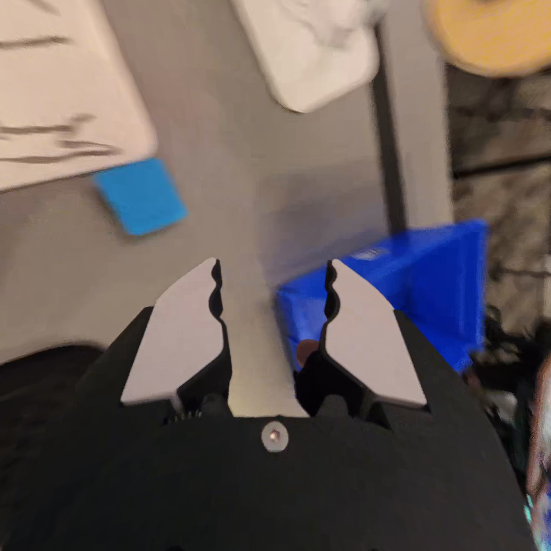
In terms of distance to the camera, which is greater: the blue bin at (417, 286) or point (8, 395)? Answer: The blue bin at (417, 286)
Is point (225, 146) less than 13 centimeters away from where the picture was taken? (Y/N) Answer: N
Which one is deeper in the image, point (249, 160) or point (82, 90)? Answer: Point (249, 160)
